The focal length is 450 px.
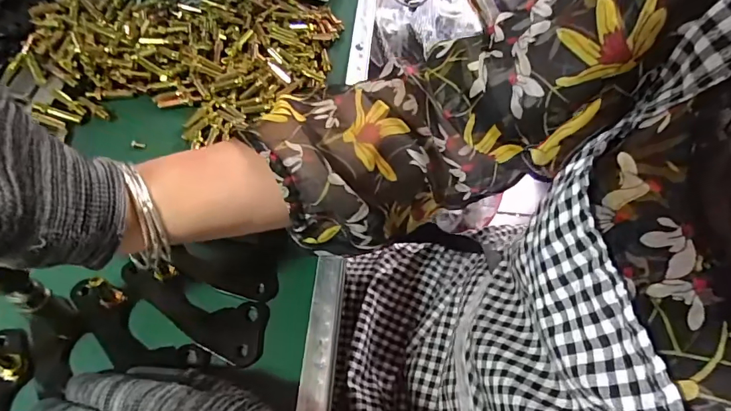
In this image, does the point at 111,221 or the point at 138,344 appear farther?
the point at 138,344

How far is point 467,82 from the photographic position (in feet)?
0.844

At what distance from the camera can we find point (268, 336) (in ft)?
0.987

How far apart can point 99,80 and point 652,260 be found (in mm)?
443

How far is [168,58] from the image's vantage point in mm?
427

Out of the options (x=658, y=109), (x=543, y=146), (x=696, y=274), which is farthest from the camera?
(x=543, y=146)

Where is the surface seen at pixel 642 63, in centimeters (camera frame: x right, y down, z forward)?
(12.1, -6.2, 19.8)

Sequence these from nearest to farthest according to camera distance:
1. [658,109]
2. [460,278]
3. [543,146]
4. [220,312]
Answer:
1. [658,109]
2. [543,146]
3. [220,312]
4. [460,278]

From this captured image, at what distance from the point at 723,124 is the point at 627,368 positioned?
9.9cm

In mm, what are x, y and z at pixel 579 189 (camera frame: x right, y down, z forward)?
(92, -7, 196)

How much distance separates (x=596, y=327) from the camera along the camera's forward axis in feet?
0.635

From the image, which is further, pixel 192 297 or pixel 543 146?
pixel 192 297

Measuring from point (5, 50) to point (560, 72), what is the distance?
47.5 centimetres

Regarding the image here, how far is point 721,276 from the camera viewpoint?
158 millimetres

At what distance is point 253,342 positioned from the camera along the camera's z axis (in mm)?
296

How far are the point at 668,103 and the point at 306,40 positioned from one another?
358 millimetres

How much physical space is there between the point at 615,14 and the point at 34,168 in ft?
0.832

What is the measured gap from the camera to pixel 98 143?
1.255ft

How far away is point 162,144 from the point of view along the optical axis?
0.389 meters

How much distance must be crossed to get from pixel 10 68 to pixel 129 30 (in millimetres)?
106

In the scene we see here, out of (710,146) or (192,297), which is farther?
(192,297)

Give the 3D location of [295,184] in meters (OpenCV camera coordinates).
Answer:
(-0.039, -0.012, 0.250)

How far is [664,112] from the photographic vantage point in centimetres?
18.7
